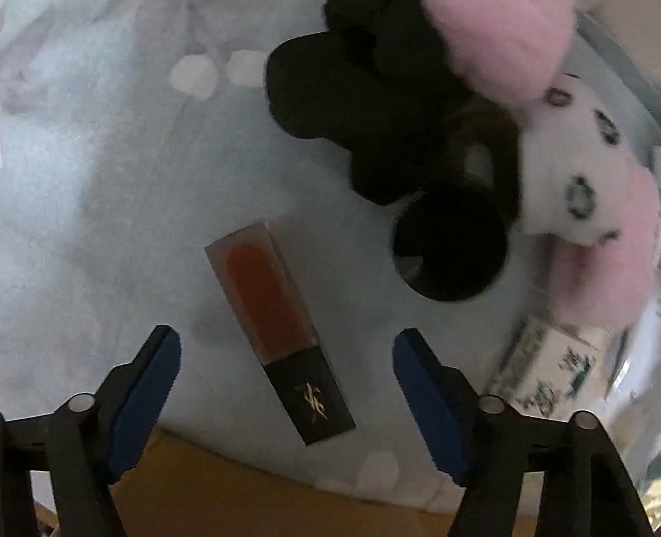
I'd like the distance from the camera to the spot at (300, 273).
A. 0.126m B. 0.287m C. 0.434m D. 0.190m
A. 0.126m
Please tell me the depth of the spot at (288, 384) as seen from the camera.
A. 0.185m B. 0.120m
B. 0.120m
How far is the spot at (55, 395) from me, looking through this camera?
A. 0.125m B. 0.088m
A. 0.125m
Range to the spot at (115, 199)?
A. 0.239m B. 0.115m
B. 0.115m
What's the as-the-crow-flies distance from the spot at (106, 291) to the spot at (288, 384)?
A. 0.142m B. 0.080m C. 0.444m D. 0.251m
B. 0.080m
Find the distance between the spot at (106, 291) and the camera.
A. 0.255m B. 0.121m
B. 0.121m
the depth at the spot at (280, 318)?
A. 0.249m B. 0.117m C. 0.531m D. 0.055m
B. 0.117m
